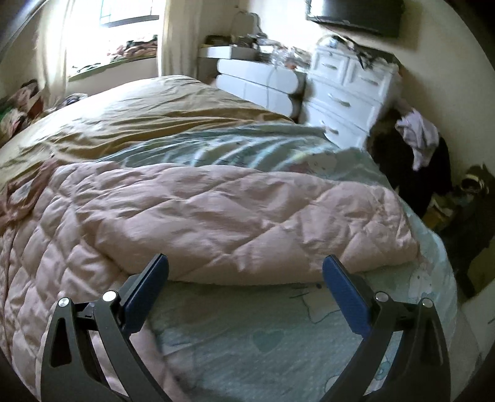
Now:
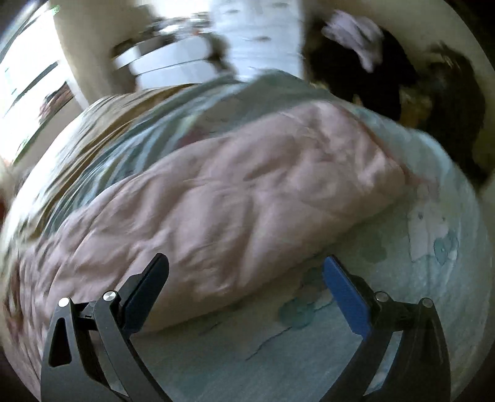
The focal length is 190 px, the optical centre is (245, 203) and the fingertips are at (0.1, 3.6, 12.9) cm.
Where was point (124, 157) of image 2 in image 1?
[236, 149]
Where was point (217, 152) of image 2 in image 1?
[327, 190]
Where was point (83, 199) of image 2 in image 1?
[178, 157]
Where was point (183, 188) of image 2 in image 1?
[304, 201]
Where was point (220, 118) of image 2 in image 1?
[322, 166]
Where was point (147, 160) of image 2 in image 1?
[260, 164]
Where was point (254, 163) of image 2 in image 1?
[350, 208]
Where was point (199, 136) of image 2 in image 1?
[306, 170]
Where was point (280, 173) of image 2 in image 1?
[363, 221]
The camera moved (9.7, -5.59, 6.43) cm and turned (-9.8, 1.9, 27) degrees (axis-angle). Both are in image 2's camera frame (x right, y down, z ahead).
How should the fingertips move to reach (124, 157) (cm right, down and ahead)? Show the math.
Match in image 1: (236, 149)
Lens distortion: too large to triangulate
Depth: about 22.6 cm
Right of the camera: about -17.3 cm
Down from the camera: about -6.6 cm
Offset = (right, down, depth) - fingertips = (-17.3, -6.6, 22.6) - (0.1, 3.6, 12.9) = (-17.4, -10.2, 9.7) cm
Would closing now pinch that exact spot? no
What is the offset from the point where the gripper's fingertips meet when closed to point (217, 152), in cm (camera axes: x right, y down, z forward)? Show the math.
Match in image 1: (327, 190)
Lens distortion: too large to triangulate
Depth: about 16.0 cm
Right of the camera: about -2.5 cm
Down from the camera: about -4.4 cm
Offset = (right, down, depth) - fingertips = (-2.5, -4.4, 16.0) - (0.1, 3.6, 12.9) = (-2.6, -8.0, 3.1) cm
Would closing now pinch that exact spot? no
